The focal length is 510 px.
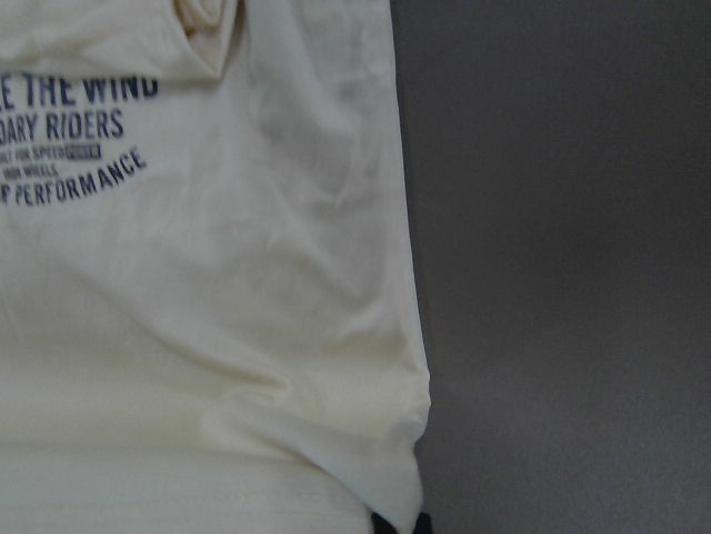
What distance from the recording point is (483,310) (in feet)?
0.728

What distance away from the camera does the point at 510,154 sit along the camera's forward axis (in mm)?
206

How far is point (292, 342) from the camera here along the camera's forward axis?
0.791 ft

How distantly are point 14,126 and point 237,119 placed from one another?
10.9 centimetres

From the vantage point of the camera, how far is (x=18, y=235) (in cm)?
24.9

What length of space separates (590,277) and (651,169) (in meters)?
0.047

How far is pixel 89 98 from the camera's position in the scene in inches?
9.77

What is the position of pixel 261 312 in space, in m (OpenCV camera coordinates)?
(-0.045, 0.022, 0.243)

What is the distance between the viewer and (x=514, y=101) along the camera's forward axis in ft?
0.662

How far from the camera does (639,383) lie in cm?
21.1

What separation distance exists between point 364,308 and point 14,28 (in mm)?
212

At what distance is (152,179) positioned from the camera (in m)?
0.248

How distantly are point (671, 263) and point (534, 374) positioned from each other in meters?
0.070

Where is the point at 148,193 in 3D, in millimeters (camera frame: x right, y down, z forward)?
(-101, -35, 249)

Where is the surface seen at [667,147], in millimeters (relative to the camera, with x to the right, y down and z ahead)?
(116, -44, 191)

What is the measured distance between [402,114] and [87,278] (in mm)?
169

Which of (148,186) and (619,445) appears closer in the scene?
(619,445)

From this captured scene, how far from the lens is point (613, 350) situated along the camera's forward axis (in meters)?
0.211

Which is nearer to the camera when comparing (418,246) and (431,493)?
(418,246)

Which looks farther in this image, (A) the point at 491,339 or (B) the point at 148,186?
(B) the point at 148,186

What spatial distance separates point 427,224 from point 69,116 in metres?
0.181
